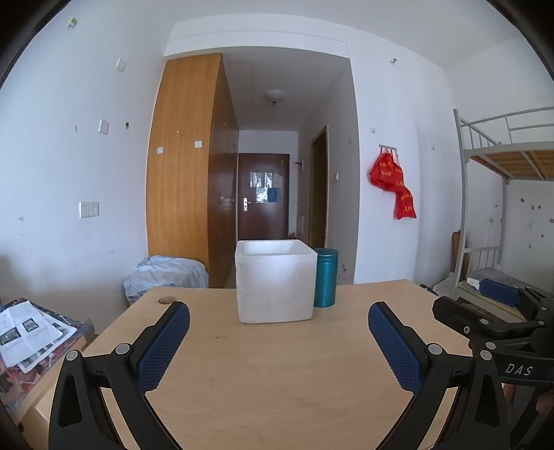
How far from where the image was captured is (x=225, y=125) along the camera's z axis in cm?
229.1

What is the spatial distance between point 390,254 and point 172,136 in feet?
7.489

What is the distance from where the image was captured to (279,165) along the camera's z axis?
13.710ft

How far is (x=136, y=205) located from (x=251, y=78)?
1.957 m

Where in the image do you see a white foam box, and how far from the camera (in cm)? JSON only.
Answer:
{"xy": [275, 287], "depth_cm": 45.2}

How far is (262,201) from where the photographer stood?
4268 mm

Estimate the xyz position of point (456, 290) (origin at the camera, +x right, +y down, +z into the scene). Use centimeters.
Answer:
(142.2, 39.4, 122.1)

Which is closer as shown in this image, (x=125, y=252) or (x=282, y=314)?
(x=282, y=314)

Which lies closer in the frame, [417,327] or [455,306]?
[455,306]

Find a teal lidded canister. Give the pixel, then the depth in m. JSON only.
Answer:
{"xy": [325, 277], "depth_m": 0.536}

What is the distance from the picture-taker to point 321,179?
10.205 ft

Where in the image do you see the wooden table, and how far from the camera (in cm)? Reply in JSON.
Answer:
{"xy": [277, 363], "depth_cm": 33.1}

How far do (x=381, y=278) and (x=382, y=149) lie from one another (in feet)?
3.998

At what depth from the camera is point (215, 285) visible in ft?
6.838

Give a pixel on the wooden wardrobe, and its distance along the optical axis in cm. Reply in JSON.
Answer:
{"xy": [187, 170], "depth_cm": 163.1}

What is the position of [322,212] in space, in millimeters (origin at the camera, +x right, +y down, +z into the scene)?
(683, -444, 3218)

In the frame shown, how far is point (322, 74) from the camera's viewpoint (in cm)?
187.8

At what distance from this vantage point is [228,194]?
9.529ft

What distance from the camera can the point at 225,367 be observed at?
1.021 ft

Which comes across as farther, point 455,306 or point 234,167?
point 234,167

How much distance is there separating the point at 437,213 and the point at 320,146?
6.214 ft
